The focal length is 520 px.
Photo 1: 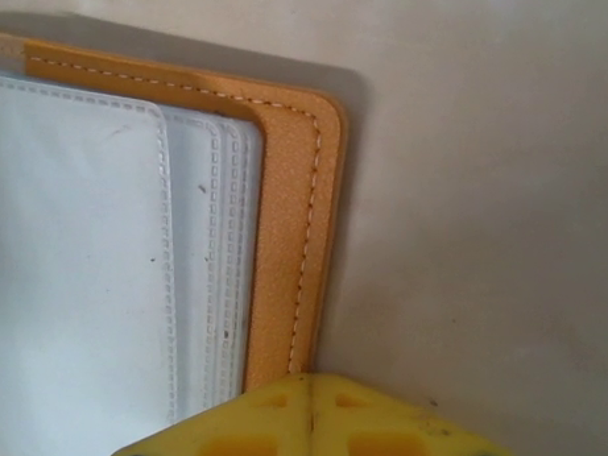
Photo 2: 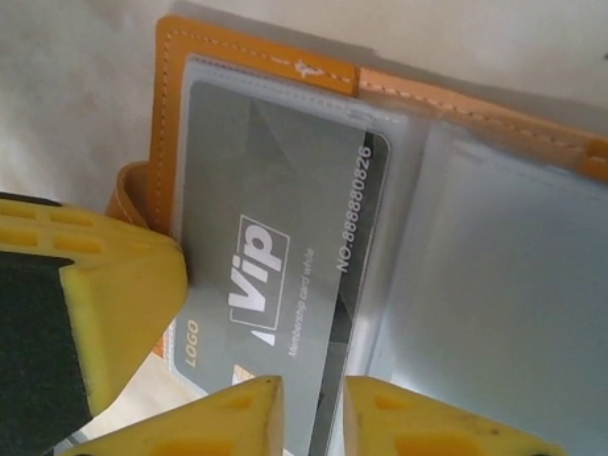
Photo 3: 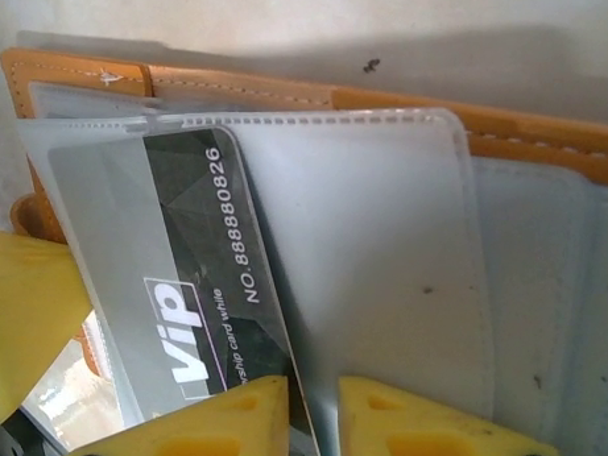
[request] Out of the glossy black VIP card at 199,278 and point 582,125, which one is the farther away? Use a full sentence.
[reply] Of the pair the glossy black VIP card at 199,278 and point 582,125, the one farther out is the glossy black VIP card at 199,278.
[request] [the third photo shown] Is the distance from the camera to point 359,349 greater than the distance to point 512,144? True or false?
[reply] true
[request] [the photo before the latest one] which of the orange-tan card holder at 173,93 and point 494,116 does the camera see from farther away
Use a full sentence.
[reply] Comparing how far the orange-tan card holder at 173,93 and point 494,116 are from the camera, the farther is the orange-tan card holder at 173,93.
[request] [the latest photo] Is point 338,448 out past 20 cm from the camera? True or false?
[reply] false
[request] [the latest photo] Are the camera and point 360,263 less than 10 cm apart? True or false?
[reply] true
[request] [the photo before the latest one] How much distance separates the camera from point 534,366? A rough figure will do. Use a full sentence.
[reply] Seen from the camera, point 534,366 lies at a depth of 9 cm.
